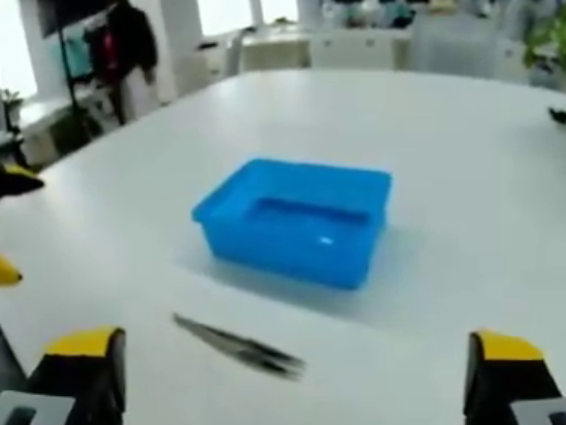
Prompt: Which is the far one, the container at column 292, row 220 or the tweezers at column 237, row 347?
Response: container

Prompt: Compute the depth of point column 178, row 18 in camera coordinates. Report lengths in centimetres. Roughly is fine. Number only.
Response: 332

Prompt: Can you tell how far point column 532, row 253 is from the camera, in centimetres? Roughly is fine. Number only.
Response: 25

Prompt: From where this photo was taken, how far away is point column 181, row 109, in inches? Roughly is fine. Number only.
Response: 34

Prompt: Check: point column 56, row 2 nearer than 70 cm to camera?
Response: nope

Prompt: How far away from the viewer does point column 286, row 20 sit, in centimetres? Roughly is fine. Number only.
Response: 508

